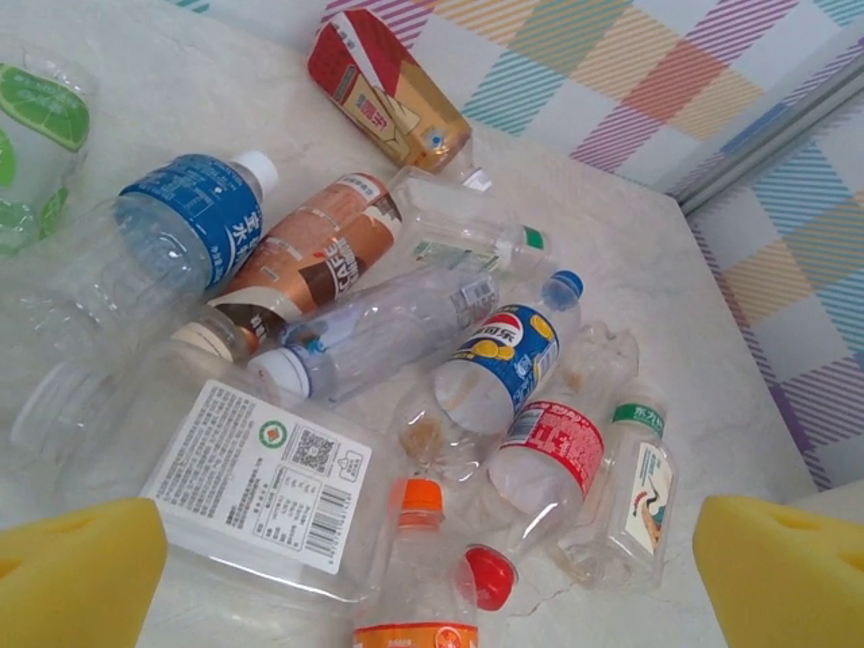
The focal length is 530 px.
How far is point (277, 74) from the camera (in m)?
0.442
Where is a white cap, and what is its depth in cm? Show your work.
Position in the image: (253, 161)
Opposite edges: (244, 152), (273, 186)
Span in the image = sqrt((273 - 244)^2 + (186 - 152)^2) = 45 px
Actual span: about 2.6 cm
Distance from the camera = focal length * actual span / span in the image = 530 * 2.6 / 45 = 30.6 cm
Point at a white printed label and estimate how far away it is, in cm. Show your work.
Position in the image: (247, 471)
Opposite edges: (172, 440), (354, 512)
Span in the image = sqrt((354 - 172)^2 + (512 - 440)^2) = 196 px
Actual span: about 8.5 cm
Distance from the camera = focal length * actual span / span in the image = 530 * 8.5 / 196 = 23.0 cm
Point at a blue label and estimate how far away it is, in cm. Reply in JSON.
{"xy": [196, 185], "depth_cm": 26.8}
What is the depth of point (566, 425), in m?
0.330
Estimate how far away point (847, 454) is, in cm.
62.2
